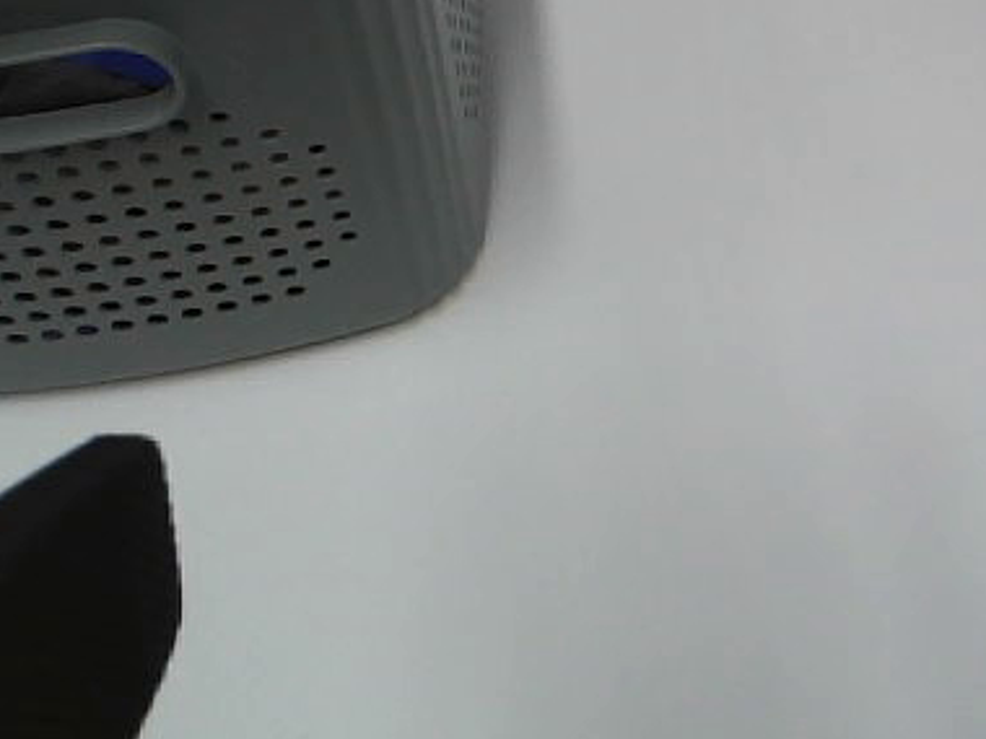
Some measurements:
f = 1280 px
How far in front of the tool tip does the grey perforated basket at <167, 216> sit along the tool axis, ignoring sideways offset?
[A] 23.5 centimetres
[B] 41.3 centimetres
A
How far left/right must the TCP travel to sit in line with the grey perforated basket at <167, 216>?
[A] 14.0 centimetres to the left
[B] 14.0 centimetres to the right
A
